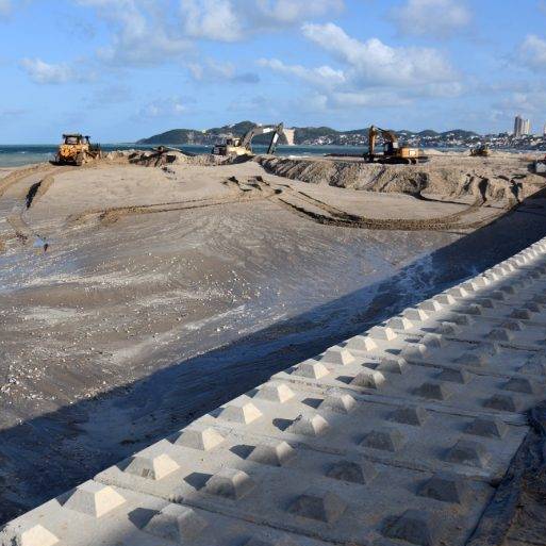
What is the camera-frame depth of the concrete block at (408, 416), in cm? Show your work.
Opposite edges: (390, 415), (426, 419)
Real size across the line of sight ~ 19.3 cm
Size in pixels = sqrt((426 - 390)**2 + (419 - 415)**2) = 36 px
Focal length ~ 680 px
Distance from the camera = focal length * real size / size in pixels = 680 * 19.3 / 36 = 364.6 cm
